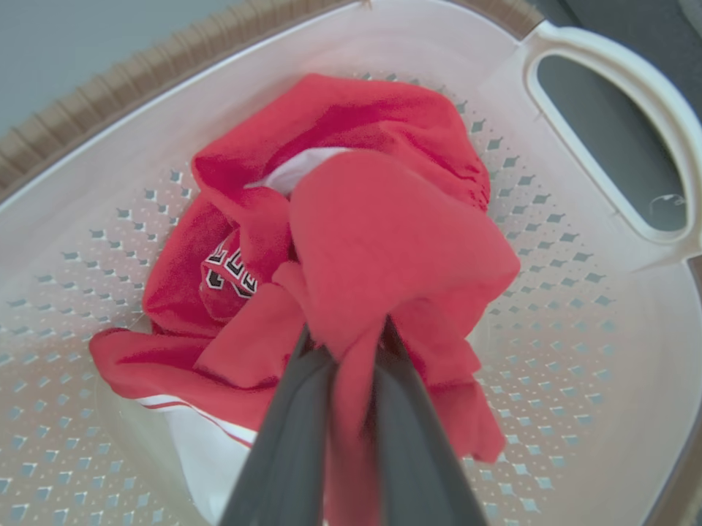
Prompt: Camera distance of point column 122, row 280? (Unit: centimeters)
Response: About 17.9 cm from the camera.

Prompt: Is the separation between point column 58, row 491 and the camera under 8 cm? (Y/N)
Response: N

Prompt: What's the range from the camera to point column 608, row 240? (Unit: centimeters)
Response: The camera is 15.2 cm from point column 608, row 240.

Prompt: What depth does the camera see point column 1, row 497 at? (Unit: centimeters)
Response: Estimated at 14.8 cm.

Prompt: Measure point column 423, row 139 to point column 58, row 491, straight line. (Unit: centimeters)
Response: Looks like 24.2 cm.

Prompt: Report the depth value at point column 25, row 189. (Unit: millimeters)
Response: 108 mm.

